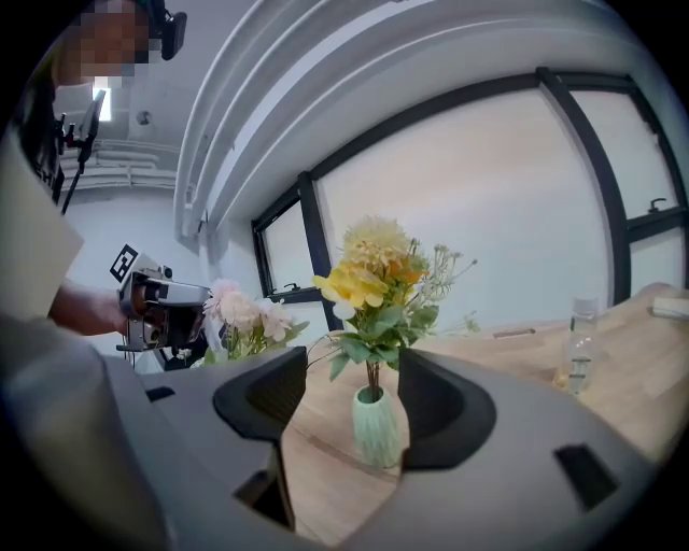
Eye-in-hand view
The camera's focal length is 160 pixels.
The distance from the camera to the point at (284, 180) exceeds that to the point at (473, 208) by 0.526m.
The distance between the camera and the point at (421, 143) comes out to 0.696m.
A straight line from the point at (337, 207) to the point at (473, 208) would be 0.811m long.
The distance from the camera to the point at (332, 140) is 0.842m.
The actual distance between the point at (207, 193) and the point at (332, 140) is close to 1.242m.
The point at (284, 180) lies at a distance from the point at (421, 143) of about 1.001m.
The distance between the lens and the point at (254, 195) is 1.228m.
